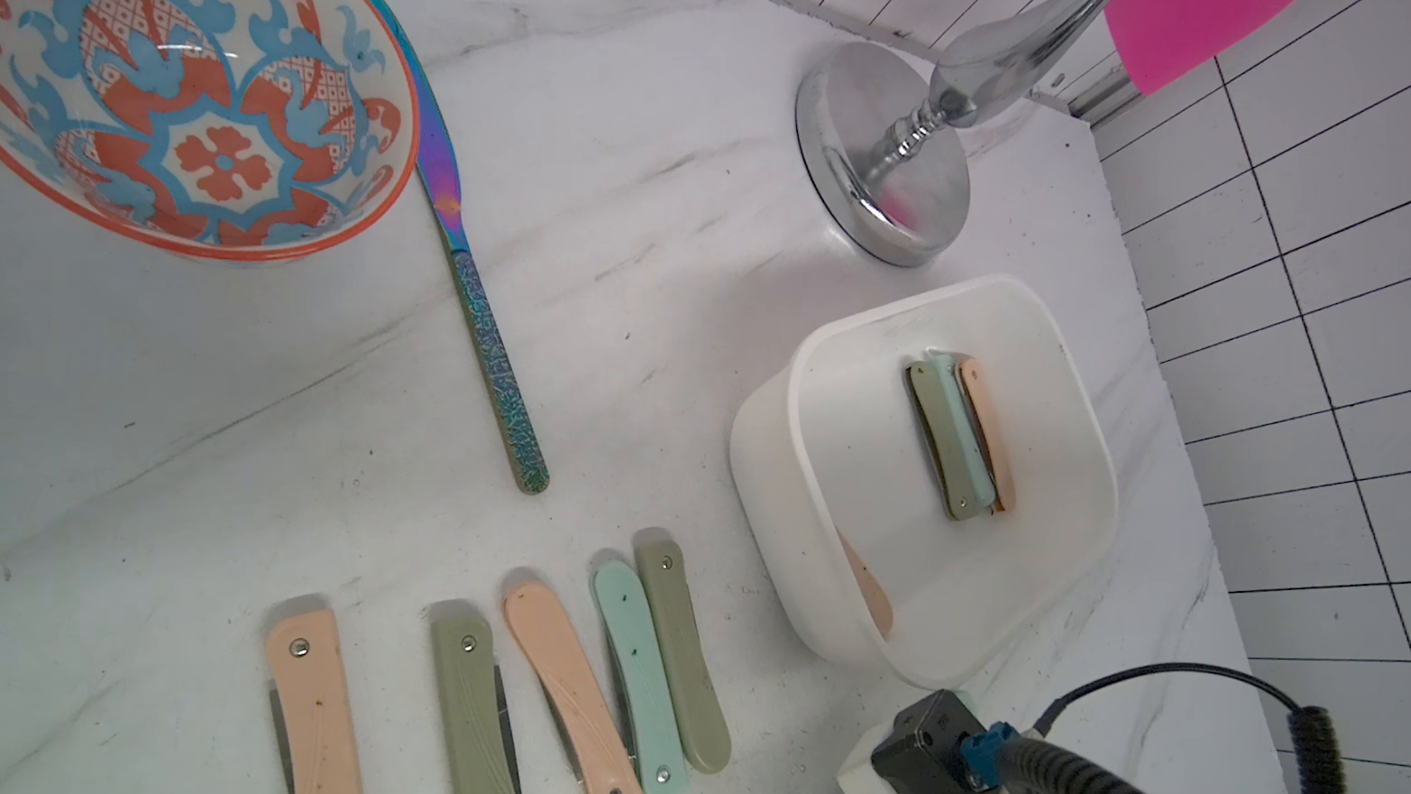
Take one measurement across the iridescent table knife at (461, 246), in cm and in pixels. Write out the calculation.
Actual size ≈ 21.6 cm
Edge pixels: (393, 13), (534, 493)
Size in pixels = √((534 − 393)² + (493 − 13)²) = 500 px
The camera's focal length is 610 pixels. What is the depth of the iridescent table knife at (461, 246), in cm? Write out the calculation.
Distance from the camera = focal length × actual size ÷ size in pixels = 610 × 21.6 ÷ 500 = 26.4 cm
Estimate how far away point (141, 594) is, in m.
0.195
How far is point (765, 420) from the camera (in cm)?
27.7
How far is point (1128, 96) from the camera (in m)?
0.624
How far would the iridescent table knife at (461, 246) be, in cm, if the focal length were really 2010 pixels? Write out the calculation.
Distance from the camera = focal length × actual size ÷ size in pixels = 2010 × 21.6 ÷ 500 = 86.8 cm
